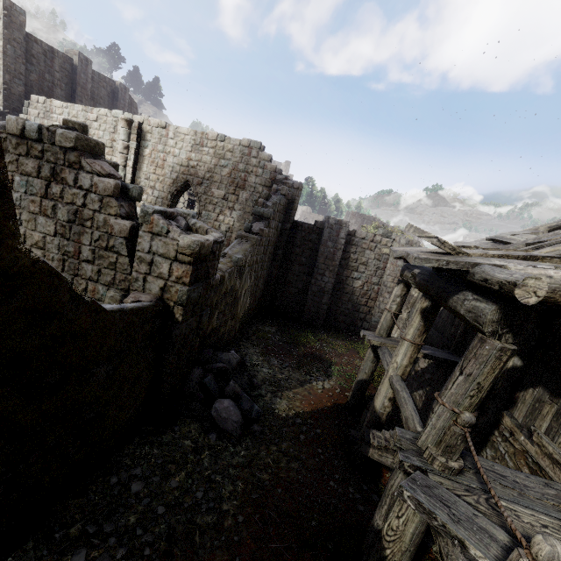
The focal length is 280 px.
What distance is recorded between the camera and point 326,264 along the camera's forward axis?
1617 cm

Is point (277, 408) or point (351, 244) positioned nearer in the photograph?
point (277, 408)

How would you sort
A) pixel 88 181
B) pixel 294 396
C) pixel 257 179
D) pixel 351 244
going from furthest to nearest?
1. pixel 351 244
2. pixel 257 179
3. pixel 294 396
4. pixel 88 181

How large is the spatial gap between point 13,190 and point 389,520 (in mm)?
10136

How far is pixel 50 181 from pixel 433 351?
34.5ft

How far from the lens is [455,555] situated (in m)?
2.71

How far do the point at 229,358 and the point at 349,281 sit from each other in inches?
400

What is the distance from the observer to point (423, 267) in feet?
21.7

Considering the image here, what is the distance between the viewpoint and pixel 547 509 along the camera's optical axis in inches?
134

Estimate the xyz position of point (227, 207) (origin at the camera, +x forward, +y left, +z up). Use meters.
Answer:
(15.67, 2.96, 4.09)

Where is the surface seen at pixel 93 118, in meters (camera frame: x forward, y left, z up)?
(16.44, 10.97, 9.48)

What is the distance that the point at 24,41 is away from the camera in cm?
1798

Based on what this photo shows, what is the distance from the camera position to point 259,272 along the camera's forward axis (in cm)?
1331

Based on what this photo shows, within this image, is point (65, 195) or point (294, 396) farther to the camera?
point (294, 396)

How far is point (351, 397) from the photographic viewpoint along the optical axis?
891cm

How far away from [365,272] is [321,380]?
844cm

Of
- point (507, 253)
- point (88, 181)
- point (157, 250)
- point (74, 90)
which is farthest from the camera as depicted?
point (74, 90)

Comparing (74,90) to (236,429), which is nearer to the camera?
(236,429)

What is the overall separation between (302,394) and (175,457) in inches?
180

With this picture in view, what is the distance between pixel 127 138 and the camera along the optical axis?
15719 millimetres

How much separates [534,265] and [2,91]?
2760 cm

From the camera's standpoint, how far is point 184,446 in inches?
239

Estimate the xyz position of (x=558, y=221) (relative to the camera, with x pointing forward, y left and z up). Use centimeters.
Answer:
(1131, -1122, 239)
